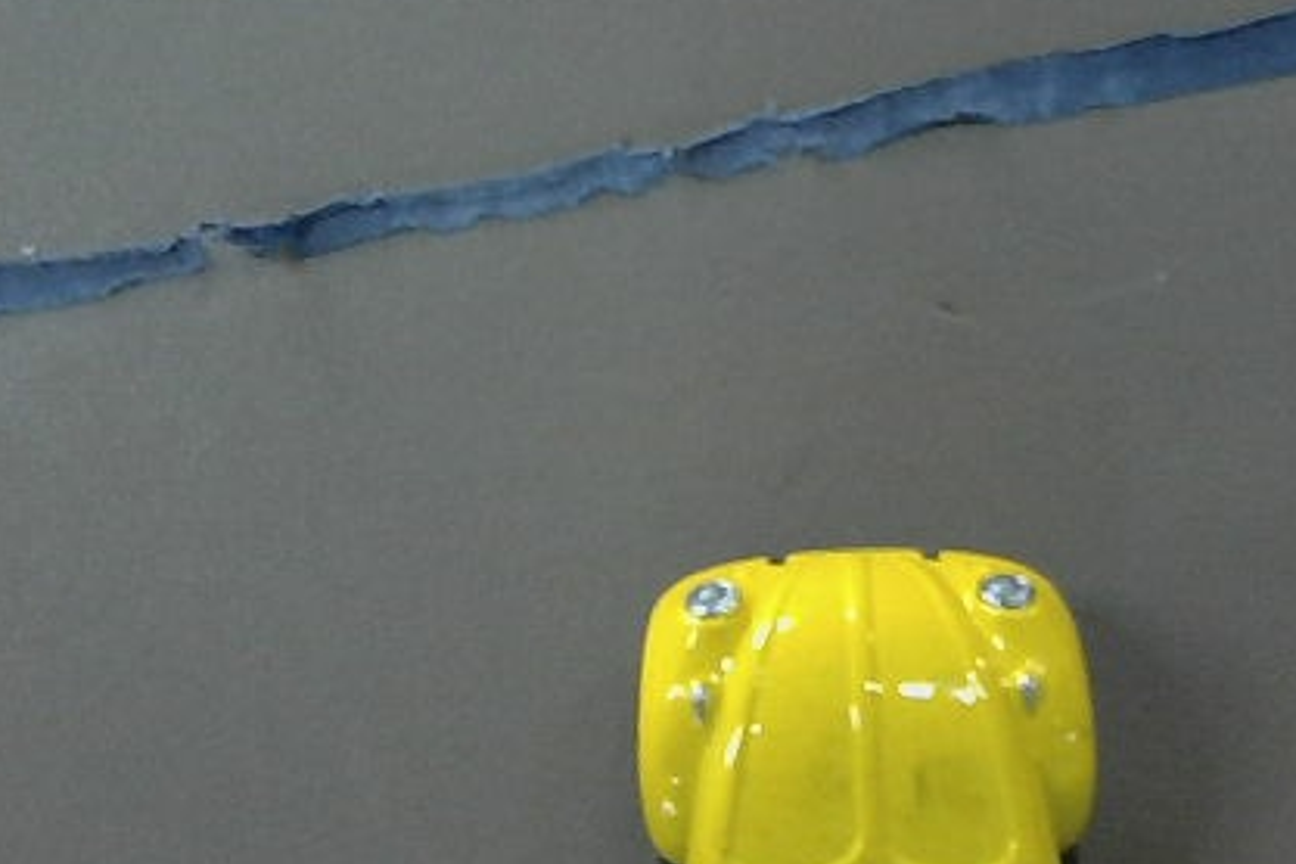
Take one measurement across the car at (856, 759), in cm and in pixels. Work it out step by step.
Real size ≈ 4.5 cm
Endpoints: (638, 759), (1095, 759)
Size in pixels = 1095 − 638 = 457 px
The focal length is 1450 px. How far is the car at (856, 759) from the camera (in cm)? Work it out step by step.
Depth = focal length × real size / size in pixels = 1450 × 4.5 / 457 = 14.3 cm
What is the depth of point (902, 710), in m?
0.135
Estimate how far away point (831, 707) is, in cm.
13.6
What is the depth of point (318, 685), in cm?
18.5
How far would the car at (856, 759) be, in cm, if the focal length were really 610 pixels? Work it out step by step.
Depth = focal length × real size / size in pixels = 610 × 4.5 / 457 = 6.0 cm
